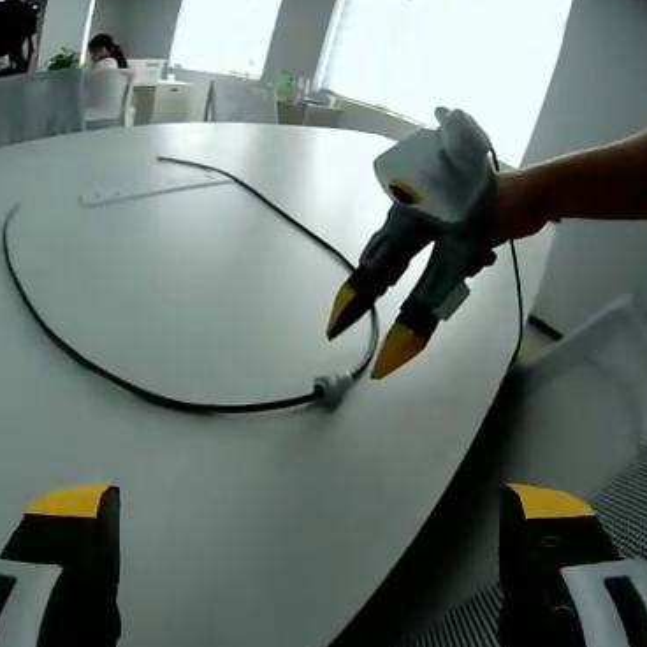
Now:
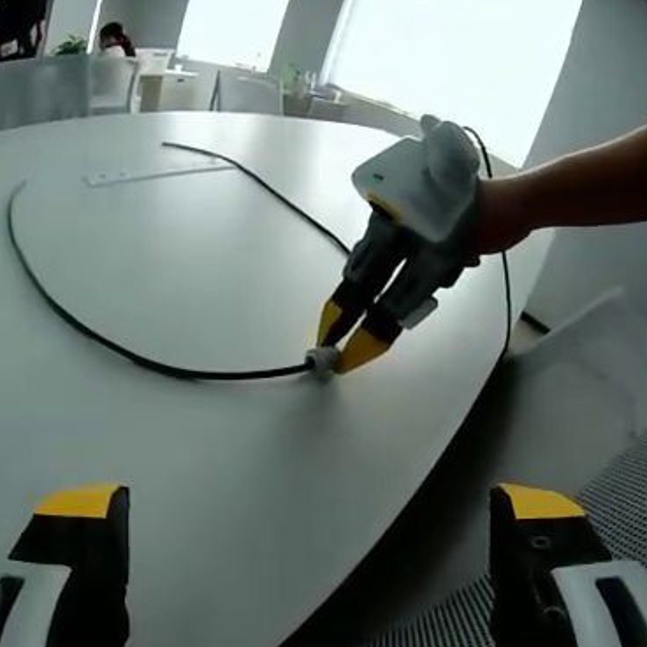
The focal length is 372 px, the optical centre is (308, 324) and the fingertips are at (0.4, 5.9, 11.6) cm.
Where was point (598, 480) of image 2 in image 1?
[607, 488]
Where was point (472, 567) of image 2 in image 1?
[483, 576]
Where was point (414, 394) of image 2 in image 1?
[424, 412]
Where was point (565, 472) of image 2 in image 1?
[573, 481]
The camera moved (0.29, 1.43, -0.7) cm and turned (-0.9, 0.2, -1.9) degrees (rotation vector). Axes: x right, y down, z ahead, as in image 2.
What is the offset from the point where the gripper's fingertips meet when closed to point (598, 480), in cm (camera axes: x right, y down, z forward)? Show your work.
In image 1: (607, 488)
Lens distortion: too large to triangulate
Depth by eye: about 18.6 cm
Right of the camera: about 20.6 cm
Down from the camera: about 11.1 cm
Offset = (right, down, depth) - fingertips = (20.6, 11.1, 18.6) - (0.4, 5.9, 11.6) = (20.2, 5.2, 7.0) cm
Between the fingers? no
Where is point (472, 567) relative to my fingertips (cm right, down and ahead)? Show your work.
In image 1: (483, 576)
Lens distortion: too large to triangulate
Depth by eye: about 19.0 cm
Right of the camera: about 10.8 cm
Down from the camera: about 16.0 cm
Offset = (right, down, depth) - fingertips = (10.8, 16.0, 19.0) - (0.4, 5.9, 11.6) = (10.4, 10.1, 7.4) cm
Between the fingers? no
